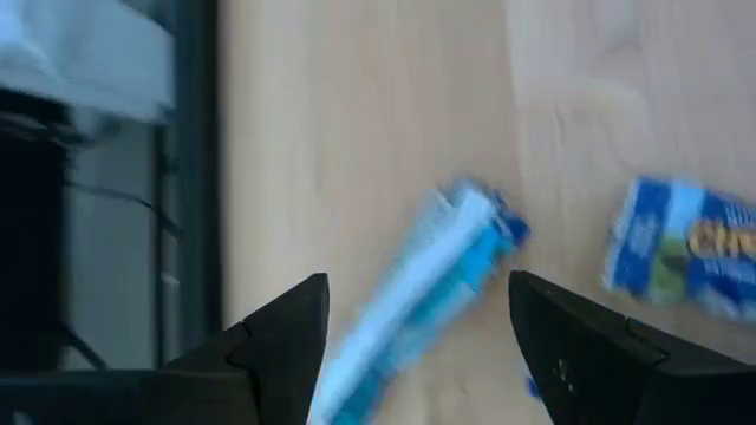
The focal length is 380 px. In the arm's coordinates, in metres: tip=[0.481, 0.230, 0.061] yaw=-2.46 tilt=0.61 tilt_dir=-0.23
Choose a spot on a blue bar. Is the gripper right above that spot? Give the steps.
Blue bar: at (414, 296)
Going straight down, the gripper lands at: (455, 277)
Offset right in the image ≈ -0.017 m
Offset up in the image ≈ -0.008 m
Image right, in the arm's axes = (cos(yaw), sin(yaw)) = (cos(-2.46), sin(-2.46)) = (-0.777, -0.630)
Image up, in the arm's axes = (-sin(yaw), cos(yaw)) = (0.630, -0.777)
Move = offset right * image right + offset up * image up = -0.017 * (-0.777, -0.630) + (-0.008) * (0.630, -0.777) = (0.008, 0.017) m
New position = tip + move = (0.481, 0.230) + (0.008, 0.017) = (0.489, 0.247) m
Distance to move = sqrt(0.008^2 + 0.017^2) = 0.019 m
Lined up (within 0.02 m)? 0.019 < 0.02, so yes
